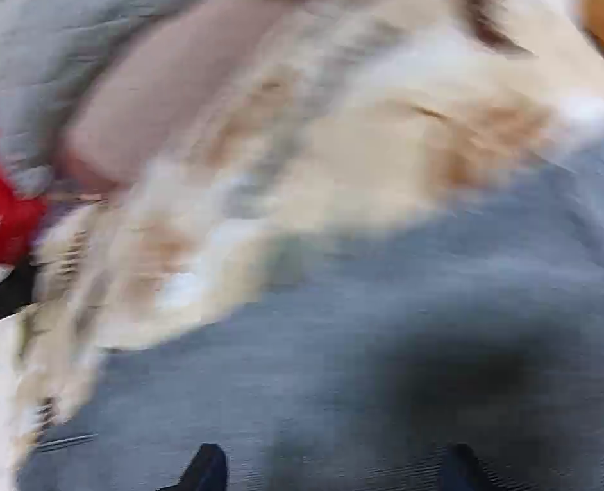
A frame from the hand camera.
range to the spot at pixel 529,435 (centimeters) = 9
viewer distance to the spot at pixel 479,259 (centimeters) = 13
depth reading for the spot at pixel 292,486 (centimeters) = 13
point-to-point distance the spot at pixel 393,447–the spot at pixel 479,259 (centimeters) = 7
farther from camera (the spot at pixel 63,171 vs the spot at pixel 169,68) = spot at pixel 63,171
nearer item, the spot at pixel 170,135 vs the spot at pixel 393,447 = spot at pixel 393,447
